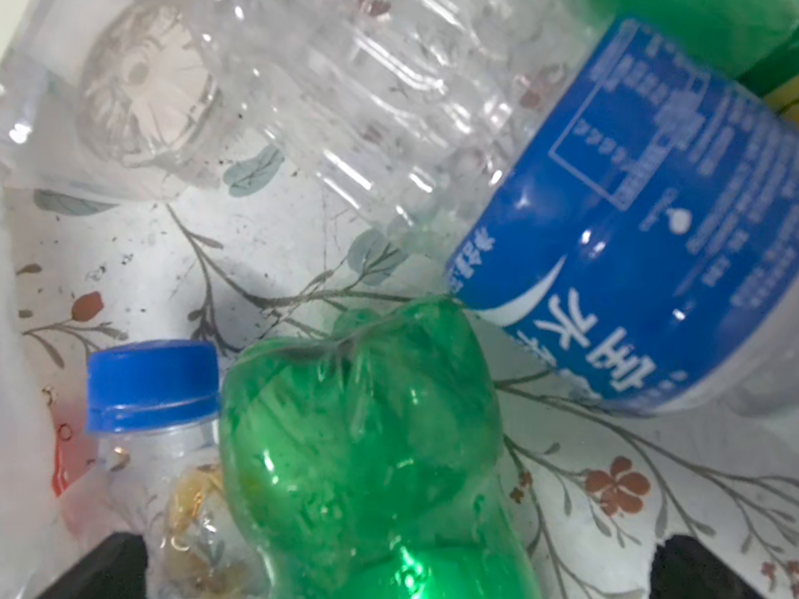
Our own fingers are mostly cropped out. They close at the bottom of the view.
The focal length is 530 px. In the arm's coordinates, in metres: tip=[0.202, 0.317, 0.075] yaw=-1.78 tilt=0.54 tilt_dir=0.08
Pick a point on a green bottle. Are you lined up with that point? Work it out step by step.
Green bottle: pixel (322, 403)
Where the gripper would land: (402, 552)
Offset right in the picture ≈ -0.015 m
Offset up in the picture ≈ 0.026 m
Picture right, in the arm's axes = (cos(yaw), sin(yaw)) = (cos(-1.78), sin(-1.78)) = (-0.208, -0.978)
Picture up, in the arm's axes = (-sin(yaw), cos(yaw)) = (0.978, -0.208)
Move = offset right × picture right + offset up × picture up = -0.015 × (-0.208, -0.978) + 0.026 × (0.978, -0.208) = (0.029, 0.009) m
Target = tip + move = (0.202, 0.317) + (0.029, 0.009) = (0.231, 0.326) m
Distance to move = √(0.029² + 0.009²) = 0.030 m
Lined up (within 0.02 m)? 0.030 ≥ 0.02, so no
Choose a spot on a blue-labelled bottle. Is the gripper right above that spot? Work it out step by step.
Blue-labelled bottle: pixel (617, 199)
Where the gripper would land: (402, 552)
Offset right in the picture ≈ 0.038 m
Offset up in the picture ≈ 0.059 m
Picture right, in the arm's axes = (cos(yaw), sin(yaw)) = (cos(-1.78), sin(-1.78)) = (-0.208, -0.978)
Picture up, in the arm's axes = (-sin(yaw), cos(yaw)) = (0.978, -0.208)
Move = offset right × picture right + offset up × picture up = 0.038 × (-0.208, -0.978) + 0.059 × (0.978, -0.208) = (0.050, -0.049) m
Target = tip + move = (0.202, 0.317) + (0.050, -0.049) = (0.252, 0.268) m
Distance to move = √(0.050² + (-0.049)²) = 0.070 m
Lined up (within 0.02 m)? 0.070 ≥ 0.02, so no
